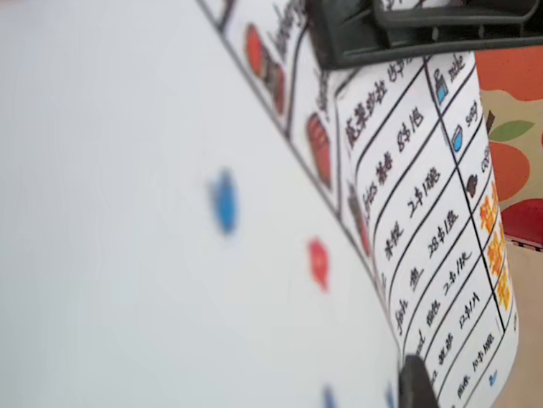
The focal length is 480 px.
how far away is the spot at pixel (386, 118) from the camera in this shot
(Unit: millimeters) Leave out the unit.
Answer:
111
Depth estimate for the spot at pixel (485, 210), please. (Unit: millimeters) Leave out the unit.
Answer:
160
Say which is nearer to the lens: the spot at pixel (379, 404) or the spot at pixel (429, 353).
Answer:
spot at pixel (379, 404)
